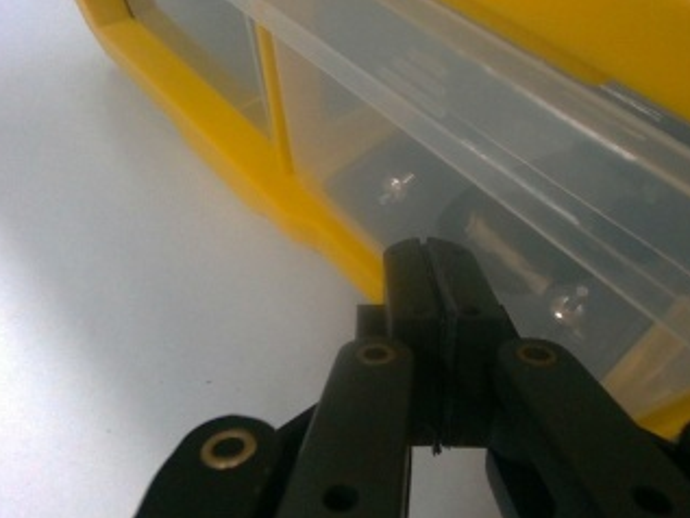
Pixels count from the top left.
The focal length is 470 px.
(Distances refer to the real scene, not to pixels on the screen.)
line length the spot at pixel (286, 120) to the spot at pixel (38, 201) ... 0.110 m
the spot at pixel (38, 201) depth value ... 0.186 m
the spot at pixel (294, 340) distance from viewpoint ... 0.153 m
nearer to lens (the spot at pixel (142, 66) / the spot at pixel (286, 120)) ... The spot at pixel (286, 120)
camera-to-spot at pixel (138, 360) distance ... 0.151 m
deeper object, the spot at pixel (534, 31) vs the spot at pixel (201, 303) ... The spot at pixel (201, 303)
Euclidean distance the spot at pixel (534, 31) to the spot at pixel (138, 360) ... 0.141 m
